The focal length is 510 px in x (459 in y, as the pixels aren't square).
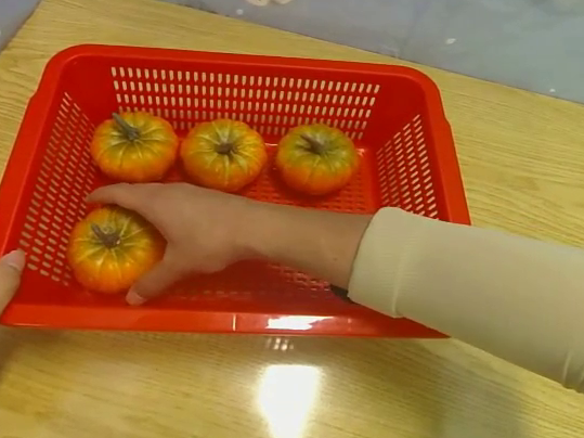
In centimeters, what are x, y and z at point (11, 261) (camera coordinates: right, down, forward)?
(-18.7, 3.2, 33.7)

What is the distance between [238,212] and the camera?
35.1 centimetres

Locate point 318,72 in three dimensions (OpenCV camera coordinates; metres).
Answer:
(0.025, -0.153, 0.465)

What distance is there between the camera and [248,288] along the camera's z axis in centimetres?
45.7

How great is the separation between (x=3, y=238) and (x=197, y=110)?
8.58 inches

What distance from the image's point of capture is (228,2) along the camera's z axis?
58.1 centimetres

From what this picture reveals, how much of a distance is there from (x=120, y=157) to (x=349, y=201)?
22.5cm

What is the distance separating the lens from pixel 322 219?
0.334 meters

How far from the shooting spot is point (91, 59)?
429 millimetres

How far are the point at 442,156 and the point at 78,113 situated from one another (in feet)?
1.050

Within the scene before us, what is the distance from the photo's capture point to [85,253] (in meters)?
0.398

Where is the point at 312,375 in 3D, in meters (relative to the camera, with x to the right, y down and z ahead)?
(0.017, 0.142, 0.437)

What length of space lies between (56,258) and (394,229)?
271 mm

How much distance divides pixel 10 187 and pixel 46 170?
1.46 inches

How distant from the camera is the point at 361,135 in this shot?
0.515 meters

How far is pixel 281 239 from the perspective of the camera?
13.25 inches

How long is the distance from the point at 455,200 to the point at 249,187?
19.4cm

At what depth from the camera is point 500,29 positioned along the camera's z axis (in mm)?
541
